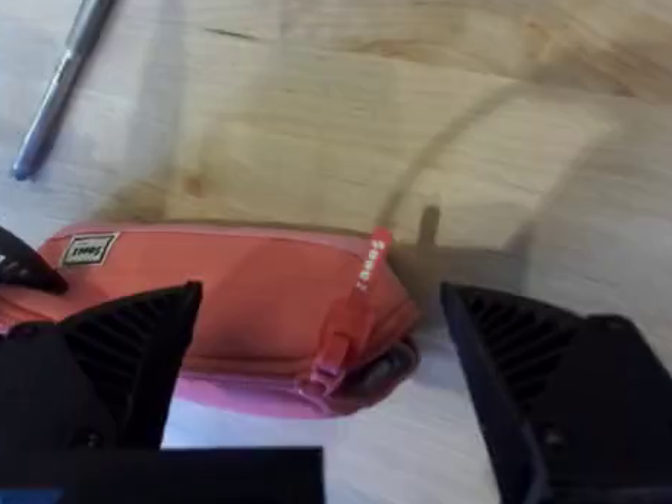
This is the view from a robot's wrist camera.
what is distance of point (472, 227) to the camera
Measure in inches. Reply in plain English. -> Point (472, 227) lies at roughly 10.1 inches from the camera.
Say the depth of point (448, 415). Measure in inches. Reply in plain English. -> Relative to the camera, point (448, 415) sits at a depth of 11.0 inches.
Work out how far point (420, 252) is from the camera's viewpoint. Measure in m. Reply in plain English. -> Measured from the camera, point (420, 252) is 0.267 metres away.
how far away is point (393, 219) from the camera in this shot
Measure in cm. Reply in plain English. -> Point (393, 219) is at a depth of 26.8 centimetres.
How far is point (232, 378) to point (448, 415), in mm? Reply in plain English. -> From point (232, 378) to point (448, 415) it is 126 millimetres.
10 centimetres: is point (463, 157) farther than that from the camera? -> yes
